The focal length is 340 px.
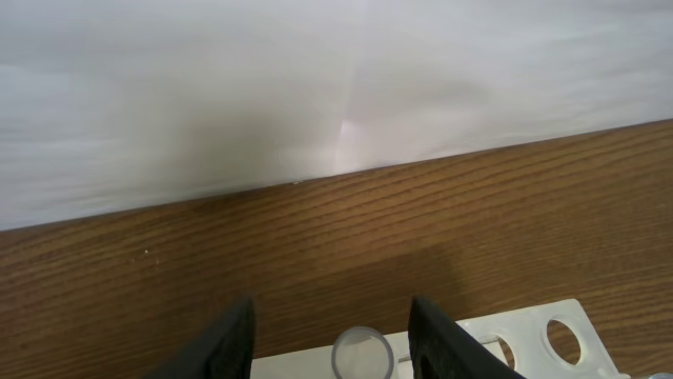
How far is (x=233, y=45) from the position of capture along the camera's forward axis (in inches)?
6.65

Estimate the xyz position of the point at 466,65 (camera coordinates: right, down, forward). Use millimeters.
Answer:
(89, -81, 221)

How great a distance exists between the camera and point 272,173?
0.263 metres

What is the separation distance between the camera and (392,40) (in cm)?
19.0

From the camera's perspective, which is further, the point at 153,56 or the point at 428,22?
the point at 428,22

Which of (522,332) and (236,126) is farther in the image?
(236,126)

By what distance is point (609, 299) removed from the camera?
242 mm

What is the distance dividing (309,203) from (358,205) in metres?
0.038

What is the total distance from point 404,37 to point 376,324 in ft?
0.578

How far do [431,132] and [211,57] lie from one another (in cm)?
17.3

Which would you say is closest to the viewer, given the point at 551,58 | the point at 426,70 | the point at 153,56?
the point at 153,56

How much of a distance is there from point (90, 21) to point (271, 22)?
0.253 ft

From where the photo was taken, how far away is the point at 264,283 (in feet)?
0.758

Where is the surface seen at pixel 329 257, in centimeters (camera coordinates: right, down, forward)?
(-0.1, 4.8, 24.4)

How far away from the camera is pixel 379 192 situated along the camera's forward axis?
10.98 inches

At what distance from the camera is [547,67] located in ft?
0.794

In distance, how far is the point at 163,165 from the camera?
228mm

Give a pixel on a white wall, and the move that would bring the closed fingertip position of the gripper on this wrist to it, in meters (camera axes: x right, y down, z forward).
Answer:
(317, 84), offset (-0.008, -0.099, 0.105)
